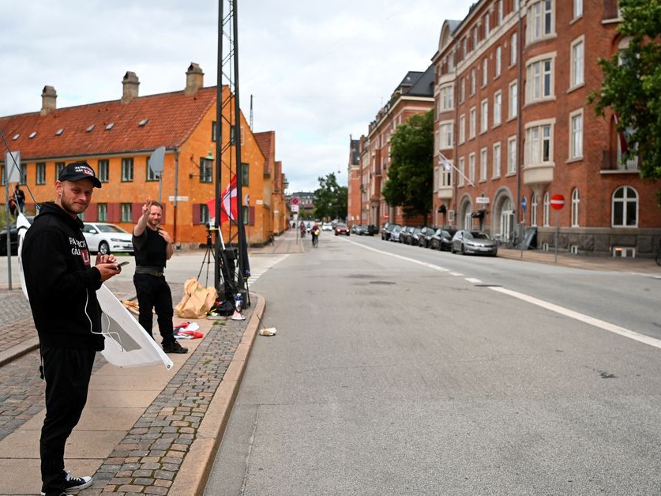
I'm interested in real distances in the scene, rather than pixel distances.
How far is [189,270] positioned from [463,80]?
4016cm

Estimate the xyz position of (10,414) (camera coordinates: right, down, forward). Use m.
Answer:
(-2.38, 1.24, 5.19)

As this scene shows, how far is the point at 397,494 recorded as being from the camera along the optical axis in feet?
12.5

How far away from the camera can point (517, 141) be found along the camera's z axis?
41.1m

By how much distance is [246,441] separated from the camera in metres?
4.84

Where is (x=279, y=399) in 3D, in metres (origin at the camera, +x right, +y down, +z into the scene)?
(-0.44, 1.31, 5.97)

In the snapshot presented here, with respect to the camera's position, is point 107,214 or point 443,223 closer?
point 107,214

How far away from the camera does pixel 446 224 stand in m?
61.2

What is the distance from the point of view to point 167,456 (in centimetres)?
421

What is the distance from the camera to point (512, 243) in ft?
132

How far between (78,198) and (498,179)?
4415cm

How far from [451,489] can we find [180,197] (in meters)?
35.8

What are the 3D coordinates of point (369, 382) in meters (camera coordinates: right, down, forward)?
(0.38, 1.28, 6.50)

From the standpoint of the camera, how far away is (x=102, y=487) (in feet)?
12.2

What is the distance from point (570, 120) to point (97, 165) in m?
27.8

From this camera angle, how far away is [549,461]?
14.0 ft

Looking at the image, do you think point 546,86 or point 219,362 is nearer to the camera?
point 219,362

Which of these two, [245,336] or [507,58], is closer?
[245,336]

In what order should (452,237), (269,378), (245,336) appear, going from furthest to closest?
1. (452,237)
2. (245,336)
3. (269,378)

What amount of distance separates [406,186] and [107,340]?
67132 millimetres

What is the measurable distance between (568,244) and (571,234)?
20.5 inches

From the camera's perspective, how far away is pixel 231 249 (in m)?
11.3

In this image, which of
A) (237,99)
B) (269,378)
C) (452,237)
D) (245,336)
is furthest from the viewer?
(452,237)
